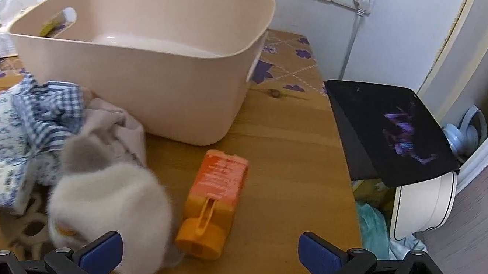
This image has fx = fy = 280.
Would the orange-capped bottle turn out narrow enough for fingers spreading to 2 centimetres?
Answer: No.
i want the orange-capped bottle at pixel [212, 198] where the beige bin at pixel [192, 80] is. how far left/right, up/down and forward/back in camera terms? (in cm)
Answer: Left: 1.4 centimetres, then up: 8.0 centimetres, then forward: 0.5 centimetres.
